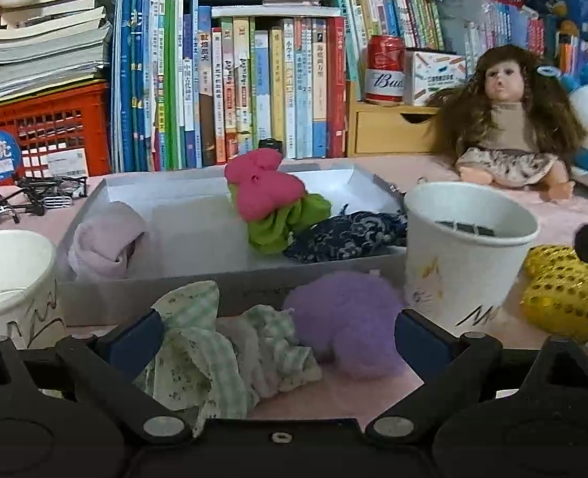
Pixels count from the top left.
Prompt: The tray at [158, 279] and the point at [375, 199]: which is further from the camera? Tell me briefly.
Response: That would be the point at [375, 199].

Prompt: I'd like to know the distance between the tray at [158, 279] and the point at [422, 407]. Roughly is fine. Tell me briefly.
Response: I'd say 7 inches.

Prompt: Straight-line distance, the point at [432, 168] to the point at [327, 311]? Roughly is fine. Tell me briefly.
Response: Roughly 17 inches in a straight line.

Prompt: Guess how far the point at [187, 236] is from the lens. Roughly is fine. Tell me briefly.
Response: Around 10 inches.

